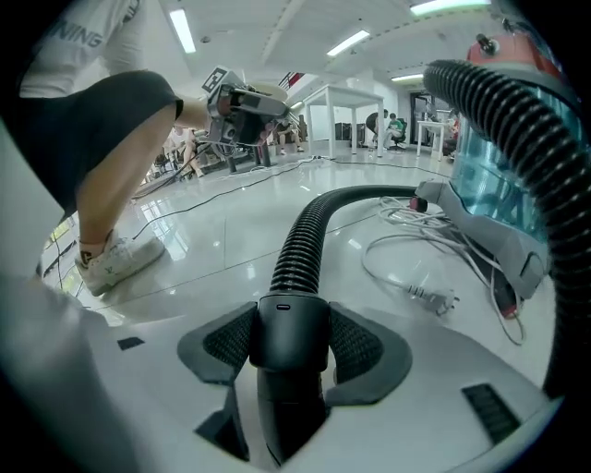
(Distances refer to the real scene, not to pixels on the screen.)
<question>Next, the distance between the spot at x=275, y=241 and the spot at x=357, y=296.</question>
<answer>7.5 in</answer>
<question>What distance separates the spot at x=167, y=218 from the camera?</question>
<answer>22.0 in</answer>
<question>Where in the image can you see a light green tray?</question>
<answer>light green tray not found</answer>
